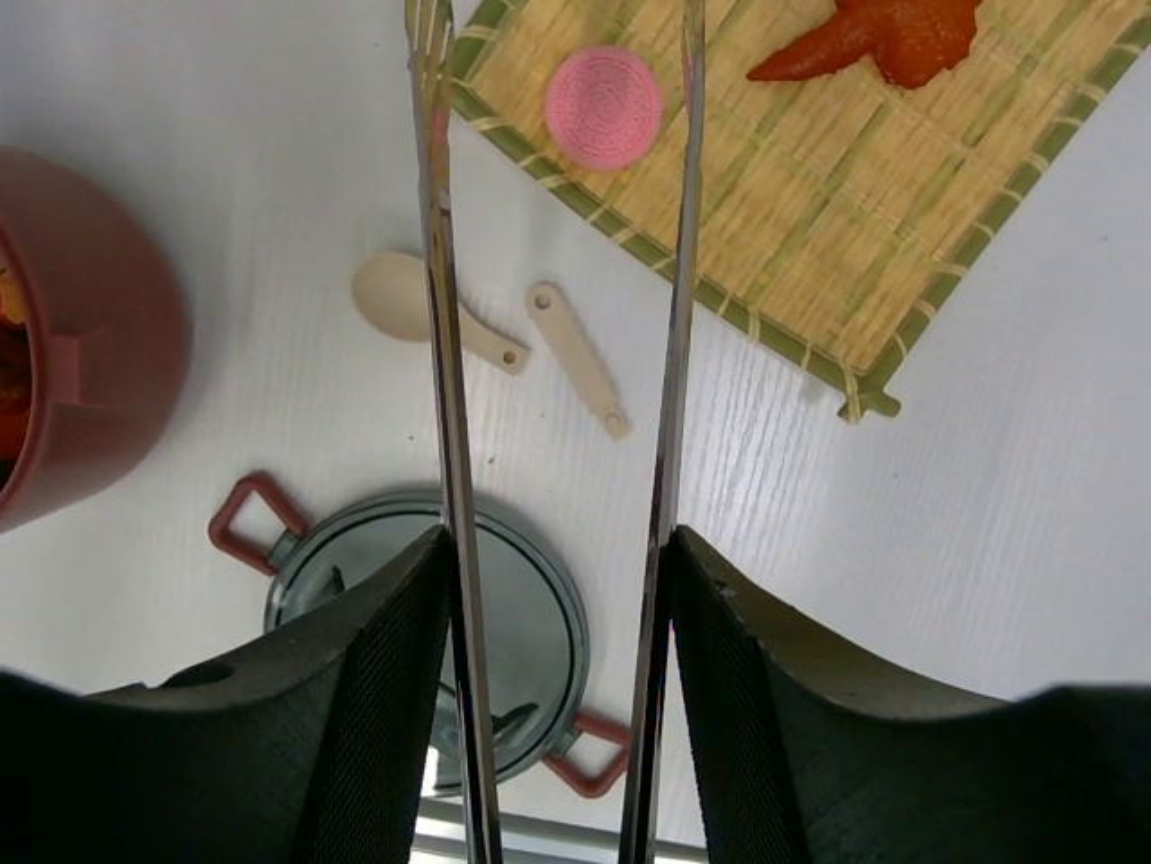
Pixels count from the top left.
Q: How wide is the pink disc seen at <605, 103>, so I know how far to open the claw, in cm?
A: Maybe 4.3 cm.
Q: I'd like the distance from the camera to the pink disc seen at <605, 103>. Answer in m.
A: 0.264 m.
